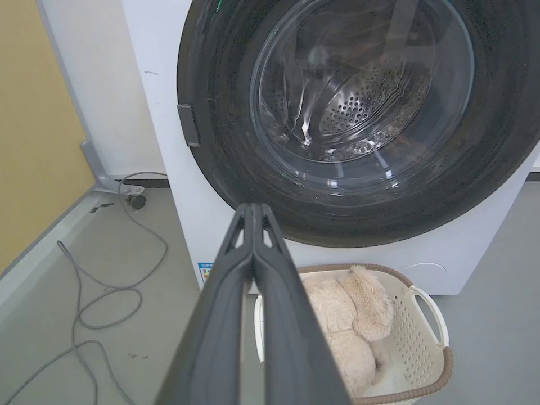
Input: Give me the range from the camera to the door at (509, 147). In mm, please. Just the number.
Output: 376
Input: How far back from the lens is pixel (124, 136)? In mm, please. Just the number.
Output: 1038
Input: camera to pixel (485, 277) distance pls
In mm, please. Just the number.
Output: 725
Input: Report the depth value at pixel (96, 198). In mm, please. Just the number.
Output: 1107
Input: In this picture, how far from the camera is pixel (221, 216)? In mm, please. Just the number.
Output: 527
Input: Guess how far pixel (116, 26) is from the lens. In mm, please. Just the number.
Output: 804
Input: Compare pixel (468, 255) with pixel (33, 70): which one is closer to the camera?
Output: pixel (468, 255)
